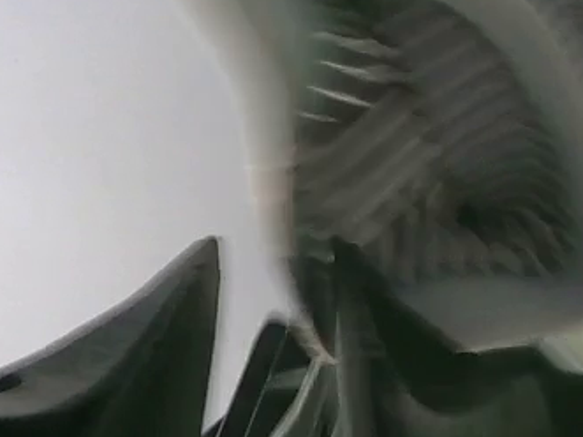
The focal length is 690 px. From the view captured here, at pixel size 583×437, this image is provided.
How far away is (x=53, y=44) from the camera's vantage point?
0.744 metres

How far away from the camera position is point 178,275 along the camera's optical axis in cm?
12.0

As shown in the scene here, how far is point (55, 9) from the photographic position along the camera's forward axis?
0.732 metres

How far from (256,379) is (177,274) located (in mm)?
136

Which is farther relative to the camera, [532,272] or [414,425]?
[532,272]

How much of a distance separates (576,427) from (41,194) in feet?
2.691

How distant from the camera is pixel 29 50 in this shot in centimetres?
74.2

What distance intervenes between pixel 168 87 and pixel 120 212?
0.520ft

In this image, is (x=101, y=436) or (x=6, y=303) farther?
(x=6, y=303)

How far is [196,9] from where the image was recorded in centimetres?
75.4

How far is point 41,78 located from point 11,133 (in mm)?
71

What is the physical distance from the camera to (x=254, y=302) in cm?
88.3

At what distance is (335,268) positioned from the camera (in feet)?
0.404

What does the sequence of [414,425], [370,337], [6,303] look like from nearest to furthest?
[414,425], [370,337], [6,303]

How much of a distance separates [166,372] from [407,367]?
0.030m

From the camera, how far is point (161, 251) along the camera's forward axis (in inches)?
33.15

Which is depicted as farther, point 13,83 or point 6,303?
point 6,303

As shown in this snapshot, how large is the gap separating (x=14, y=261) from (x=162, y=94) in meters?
0.263

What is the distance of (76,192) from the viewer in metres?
0.801

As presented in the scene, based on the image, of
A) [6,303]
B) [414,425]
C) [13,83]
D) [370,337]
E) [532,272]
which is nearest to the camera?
[414,425]

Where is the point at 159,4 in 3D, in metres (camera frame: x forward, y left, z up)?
(0.747, 0.145, 0.235)

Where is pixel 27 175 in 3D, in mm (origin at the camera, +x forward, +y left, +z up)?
(785, 300, 49)

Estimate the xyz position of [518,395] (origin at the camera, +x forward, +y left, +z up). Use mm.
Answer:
(34, -11, -9)
